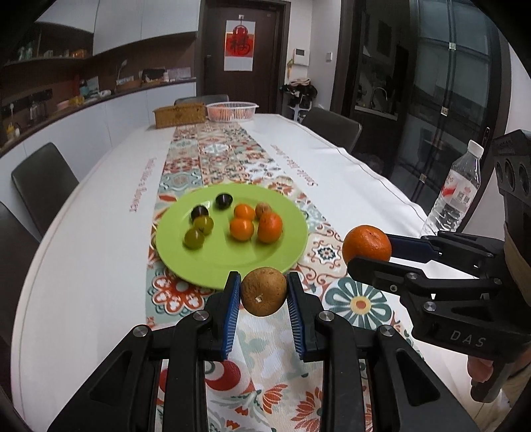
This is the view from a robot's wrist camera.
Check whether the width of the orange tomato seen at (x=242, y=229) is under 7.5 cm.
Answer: Yes.
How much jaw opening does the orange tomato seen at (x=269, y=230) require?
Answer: 3.2 cm.
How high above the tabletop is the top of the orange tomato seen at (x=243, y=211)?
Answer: 3.4 cm.
